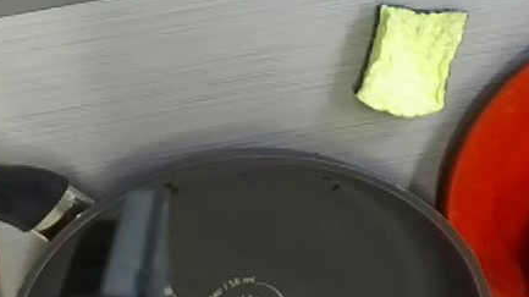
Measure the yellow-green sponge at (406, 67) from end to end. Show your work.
Physical size ≈ 6.7 cm
Edge pixels: (394, 116), (422, 9)
Size in the image = sqrt((422 - 394)^2 + (116 - 9)^2) = 111 px
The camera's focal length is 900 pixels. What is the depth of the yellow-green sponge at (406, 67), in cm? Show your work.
Distance = focal length * physical size / size in the image = 900 * 6.7 / 111 = 54.3 cm
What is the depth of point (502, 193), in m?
0.576
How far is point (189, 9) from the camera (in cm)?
51.7
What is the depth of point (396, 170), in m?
0.579
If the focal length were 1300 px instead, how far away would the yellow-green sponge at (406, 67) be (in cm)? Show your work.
Distance = focal length * physical size / size in the image = 1300 * 6.7 / 111 = 78.5 cm
